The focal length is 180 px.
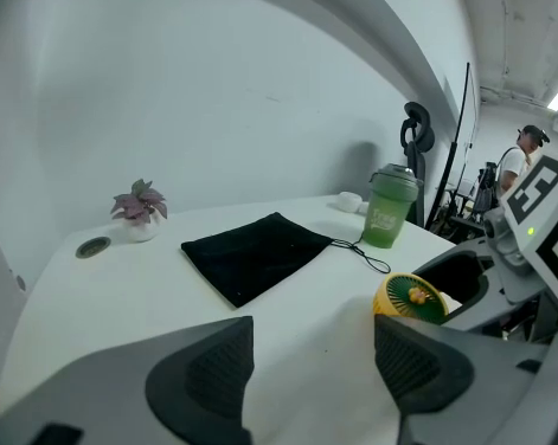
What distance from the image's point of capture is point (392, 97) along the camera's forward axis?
70.3 centimetres

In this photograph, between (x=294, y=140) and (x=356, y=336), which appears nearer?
(x=356, y=336)

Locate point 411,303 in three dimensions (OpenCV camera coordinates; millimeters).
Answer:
(121, 77, 128)

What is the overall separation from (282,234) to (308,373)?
0.722 ft

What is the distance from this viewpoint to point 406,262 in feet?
0.854

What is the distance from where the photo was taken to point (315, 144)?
60.8cm

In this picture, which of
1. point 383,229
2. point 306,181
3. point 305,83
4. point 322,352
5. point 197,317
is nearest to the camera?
point 322,352

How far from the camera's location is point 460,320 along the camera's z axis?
0.072 m

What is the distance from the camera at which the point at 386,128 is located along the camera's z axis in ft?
2.541

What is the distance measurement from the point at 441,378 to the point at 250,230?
31.2 cm

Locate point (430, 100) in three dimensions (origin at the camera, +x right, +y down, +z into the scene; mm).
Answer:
(1042, -928, 861)

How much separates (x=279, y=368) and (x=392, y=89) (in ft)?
3.717

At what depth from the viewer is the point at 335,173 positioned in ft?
2.355

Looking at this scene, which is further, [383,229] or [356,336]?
[383,229]

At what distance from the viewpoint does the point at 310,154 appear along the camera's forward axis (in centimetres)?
61.3

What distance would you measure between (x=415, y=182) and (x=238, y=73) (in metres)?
0.486

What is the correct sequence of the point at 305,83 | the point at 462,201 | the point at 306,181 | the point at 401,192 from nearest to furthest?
the point at 401,192
the point at 305,83
the point at 306,181
the point at 462,201

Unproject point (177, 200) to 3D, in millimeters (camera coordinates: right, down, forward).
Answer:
(-267, -58, 453)

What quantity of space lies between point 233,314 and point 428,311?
19.0 cm

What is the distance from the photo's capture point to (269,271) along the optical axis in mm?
226

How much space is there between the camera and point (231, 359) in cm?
6.5

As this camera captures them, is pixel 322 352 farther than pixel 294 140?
No

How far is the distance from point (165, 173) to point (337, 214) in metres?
0.443
